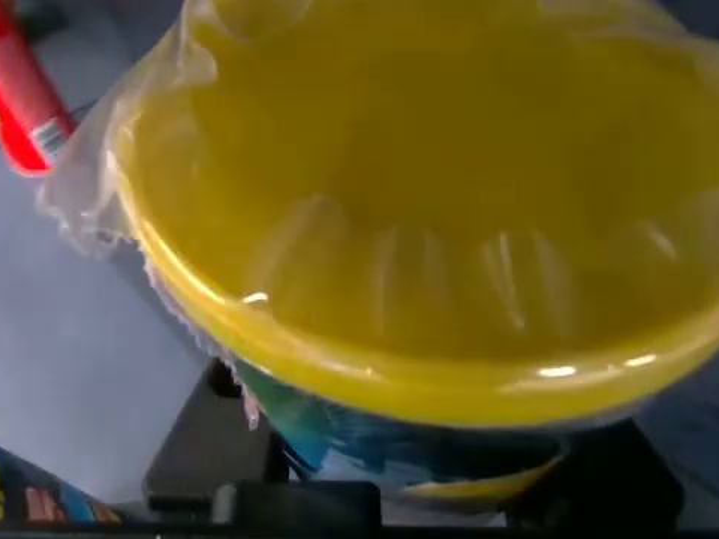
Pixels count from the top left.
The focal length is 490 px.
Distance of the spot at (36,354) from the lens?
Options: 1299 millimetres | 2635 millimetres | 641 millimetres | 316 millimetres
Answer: 316 millimetres
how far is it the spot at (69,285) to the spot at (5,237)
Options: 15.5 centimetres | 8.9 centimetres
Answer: 8.9 centimetres
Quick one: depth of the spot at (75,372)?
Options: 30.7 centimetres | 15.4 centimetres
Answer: 30.7 centimetres
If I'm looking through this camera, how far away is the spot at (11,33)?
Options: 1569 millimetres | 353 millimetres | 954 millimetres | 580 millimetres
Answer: 353 millimetres
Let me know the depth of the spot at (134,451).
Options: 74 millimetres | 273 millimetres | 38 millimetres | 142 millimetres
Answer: 273 millimetres
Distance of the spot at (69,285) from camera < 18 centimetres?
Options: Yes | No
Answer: No
